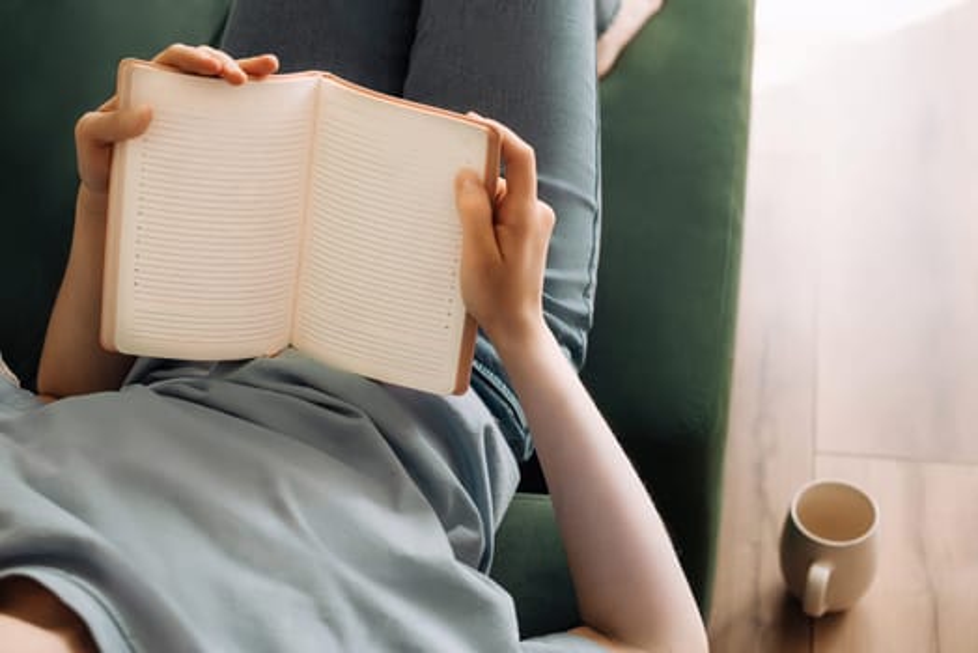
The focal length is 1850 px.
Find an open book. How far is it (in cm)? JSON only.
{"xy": [292, 224], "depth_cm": 131.9}
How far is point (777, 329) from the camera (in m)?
2.031
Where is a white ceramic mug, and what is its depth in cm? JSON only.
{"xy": [829, 545], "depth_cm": 168.4}
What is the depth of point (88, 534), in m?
1.177
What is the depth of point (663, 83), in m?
1.679
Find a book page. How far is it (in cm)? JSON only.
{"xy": [387, 239], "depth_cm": 129.7}
